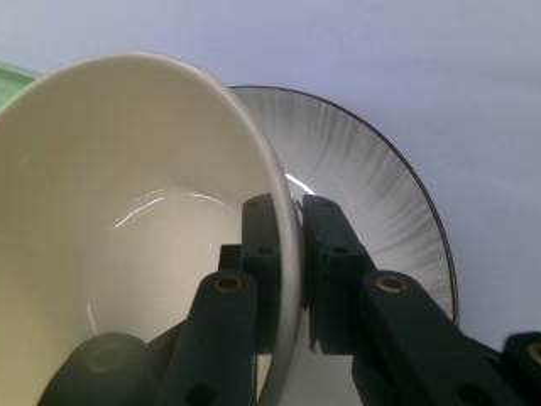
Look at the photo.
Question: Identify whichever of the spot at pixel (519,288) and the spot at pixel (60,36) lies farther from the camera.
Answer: the spot at pixel (60,36)

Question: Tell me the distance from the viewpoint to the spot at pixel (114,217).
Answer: 7.2 inches

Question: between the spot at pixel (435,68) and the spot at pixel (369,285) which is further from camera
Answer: the spot at pixel (435,68)

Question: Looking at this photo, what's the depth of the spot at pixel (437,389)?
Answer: 1.9 inches

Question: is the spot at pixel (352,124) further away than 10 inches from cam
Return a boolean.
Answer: false

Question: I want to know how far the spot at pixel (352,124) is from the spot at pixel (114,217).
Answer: 4.9 inches

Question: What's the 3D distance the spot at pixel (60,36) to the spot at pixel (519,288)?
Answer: 13.4 inches

